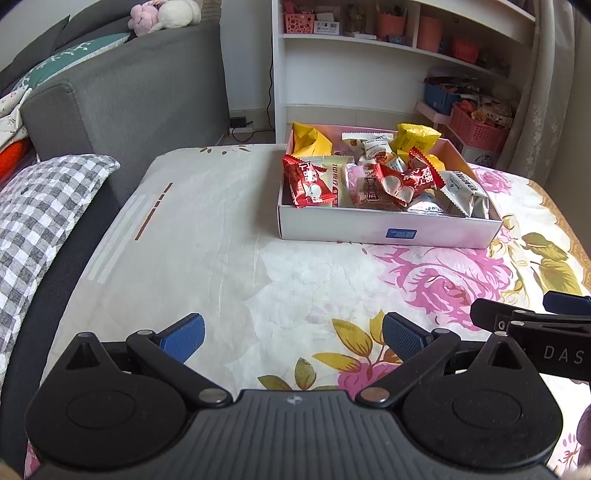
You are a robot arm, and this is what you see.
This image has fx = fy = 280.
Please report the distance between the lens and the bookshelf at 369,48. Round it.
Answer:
I'd say 89cm.
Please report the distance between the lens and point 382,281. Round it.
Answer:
I'd say 25cm.
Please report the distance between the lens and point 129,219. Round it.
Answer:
I'd say 31cm.
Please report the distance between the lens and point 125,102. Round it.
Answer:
I'd say 39cm.
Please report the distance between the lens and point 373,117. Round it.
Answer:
I'd say 113cm.
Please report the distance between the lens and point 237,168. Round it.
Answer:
I'd say 37cm.
